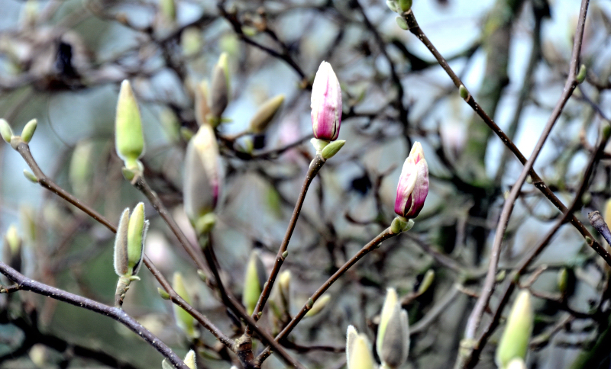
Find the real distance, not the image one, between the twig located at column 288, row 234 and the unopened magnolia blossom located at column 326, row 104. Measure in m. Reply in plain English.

Roughly 0.070 m in a straight line.

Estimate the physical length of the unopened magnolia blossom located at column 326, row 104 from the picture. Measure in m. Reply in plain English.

About 0.041 m, I think.

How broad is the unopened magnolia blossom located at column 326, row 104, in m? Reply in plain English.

Just about 0.015 m.

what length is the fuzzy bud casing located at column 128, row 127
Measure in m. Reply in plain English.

About 0.049 m, I think.

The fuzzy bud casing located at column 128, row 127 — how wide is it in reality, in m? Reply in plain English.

Probably around 0.015 m.

